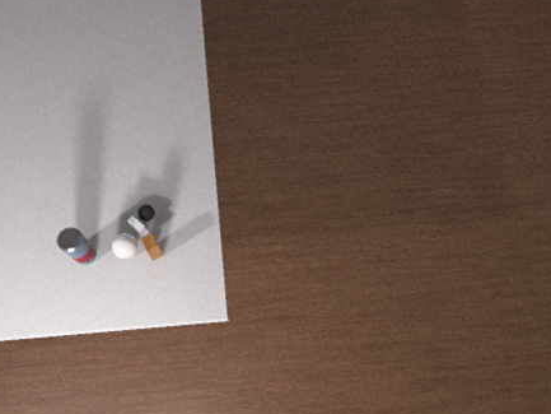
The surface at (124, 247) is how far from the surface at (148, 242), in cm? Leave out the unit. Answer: 7.2
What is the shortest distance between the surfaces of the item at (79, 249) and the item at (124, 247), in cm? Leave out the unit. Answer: 4.2
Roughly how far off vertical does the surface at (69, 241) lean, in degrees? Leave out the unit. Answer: 89
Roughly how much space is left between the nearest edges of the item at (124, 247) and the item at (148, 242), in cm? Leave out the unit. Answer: 1.8
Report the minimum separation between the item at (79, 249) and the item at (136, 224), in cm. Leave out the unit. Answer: 9.5
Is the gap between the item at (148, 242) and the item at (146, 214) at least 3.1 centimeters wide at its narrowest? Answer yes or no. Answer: yes
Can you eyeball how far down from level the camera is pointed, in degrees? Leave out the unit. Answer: 70
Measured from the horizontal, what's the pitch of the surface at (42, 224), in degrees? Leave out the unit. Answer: 0
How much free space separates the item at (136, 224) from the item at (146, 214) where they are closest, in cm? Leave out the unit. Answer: 0.9
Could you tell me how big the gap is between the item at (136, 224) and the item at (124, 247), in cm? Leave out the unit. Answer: 1.7
